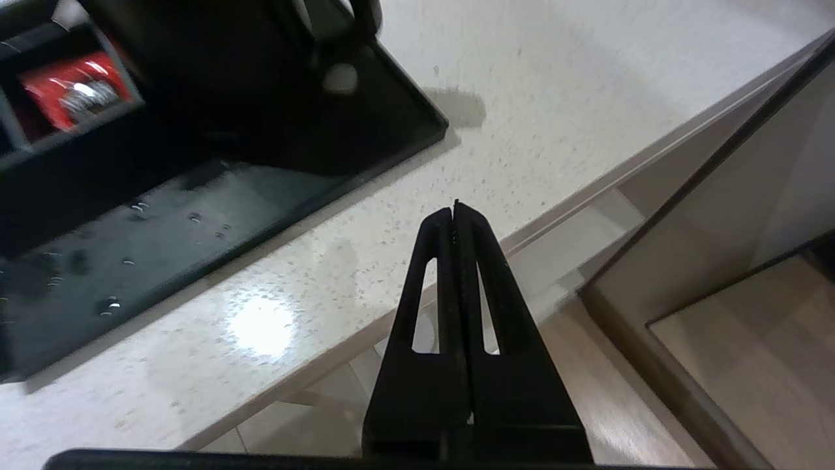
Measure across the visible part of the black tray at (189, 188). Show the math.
Real span ≈ 12.5 cm
Endpoints: (142, 107), (230, 259)
Span in pixels = √((230 − 142)² + (259 − 107)²) = 176 px
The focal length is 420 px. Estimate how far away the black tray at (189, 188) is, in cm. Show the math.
Distance from the camera = focal length × real span / span in pixels = 420 × 12.5 / 176 = 29.8 cm
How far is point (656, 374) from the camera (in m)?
1.002
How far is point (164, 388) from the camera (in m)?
0.275
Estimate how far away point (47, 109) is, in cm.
31.5
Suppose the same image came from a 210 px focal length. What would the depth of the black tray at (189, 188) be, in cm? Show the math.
Distance from the camera = focal length × real span / span in pixels = 210 × 12.5 / 176 = 14.9 cm
